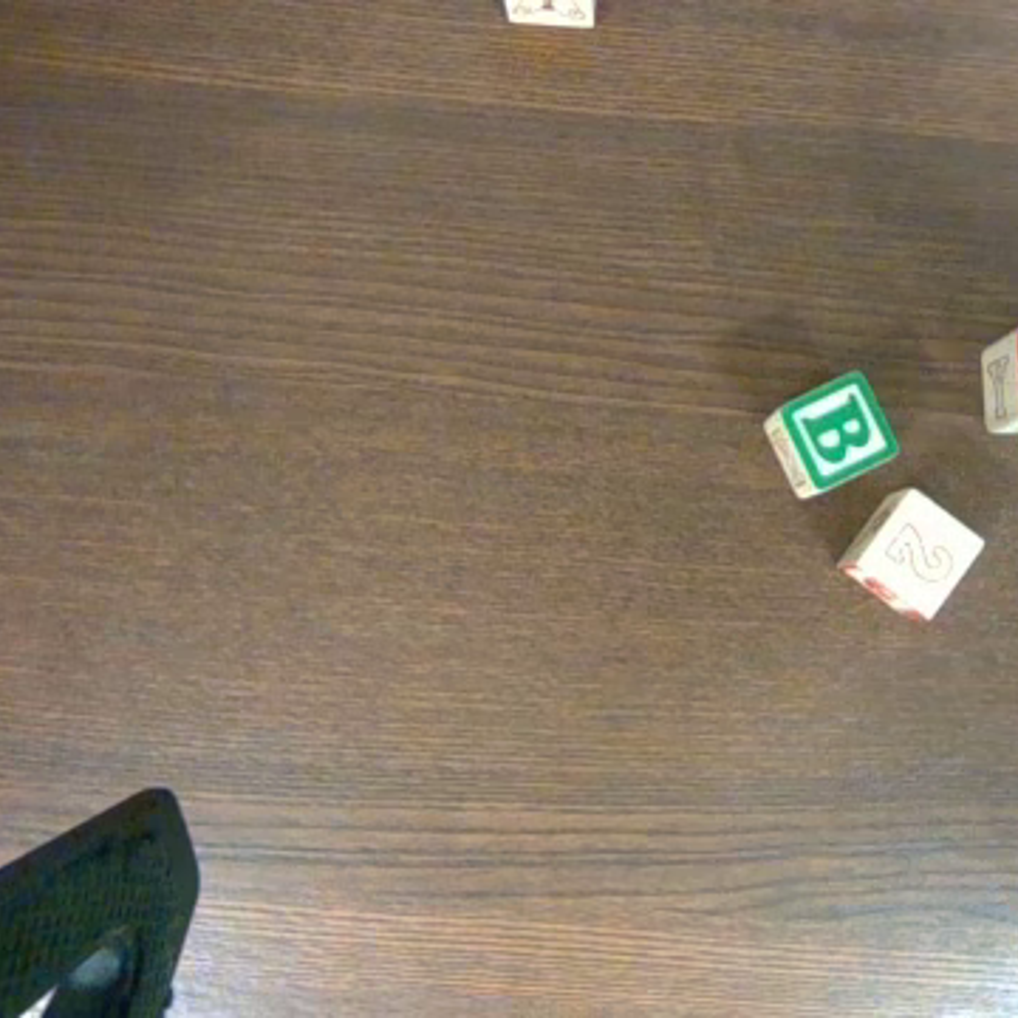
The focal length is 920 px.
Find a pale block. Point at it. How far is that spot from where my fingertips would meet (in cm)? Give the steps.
Where the fingertips would meet: at (639, 836), depth ≈ 9.5 cm
Pale block: at (909, 561), depth ≈ 28.8 cm
Forward = object depth - fingertip depth = 28.8 - 9.5 = 19.3 cm
Right of the fingertips ≈ 8.2 cm
Down from the fingertips ≈ -1.8 cm
Total distance = √(forward² + right² + down²) = √(19.3² + 8.2² + (-1.8)²) = 21.0 cm
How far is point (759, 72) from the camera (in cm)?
33.0
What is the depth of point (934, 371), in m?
0.323
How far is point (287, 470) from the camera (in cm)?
31.7
